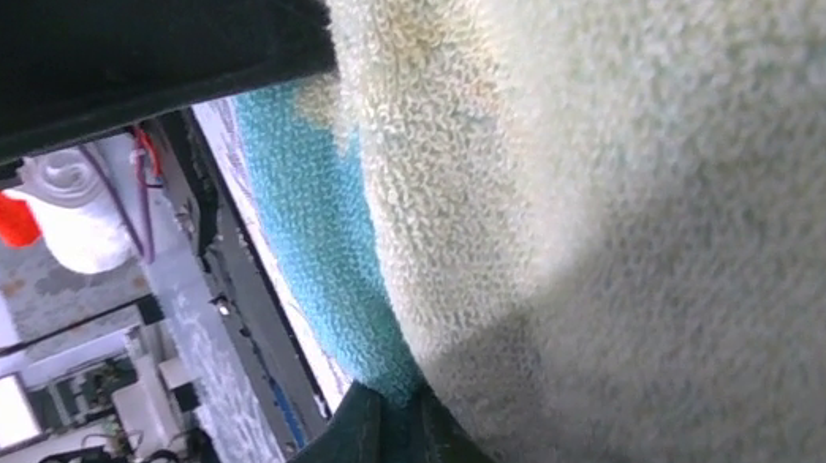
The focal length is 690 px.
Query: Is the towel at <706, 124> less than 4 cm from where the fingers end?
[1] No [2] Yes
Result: 1
